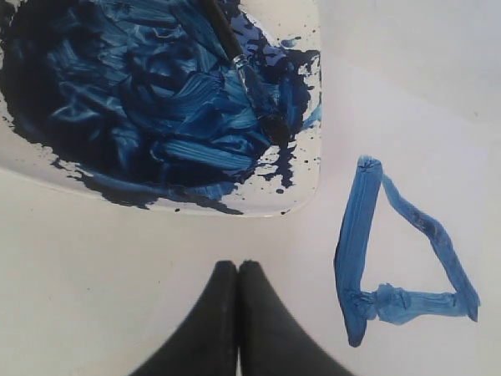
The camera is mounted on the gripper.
> how much left or right till im lined up with the triangle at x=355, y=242
A: 9 centimeters right
B: 9 centimeters left
A: 9 centimeters right
> Under 16 centimeters from my fingertips to the brush?
A: No
B: Yes
A: No
> In the left-right direction, how far is the dish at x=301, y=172 from the fingers?
A: 5 centimeters left
B: 5 centimeters right
B: 5 centimeters right
> Along the approach axis only, how far from the fingertips to the dish?
A: 36 centimeters
B: 17 centimeters
C: 76 centimeters
D: 8 centimeters
B: 17 centimeters
> By how much should the gripper move forward to bring its tips level with the triangle?
A: 9 centimeters
B: 5 centimeters
C: 16 centimeters
D: 3 centimeters
C: 16 centimeters
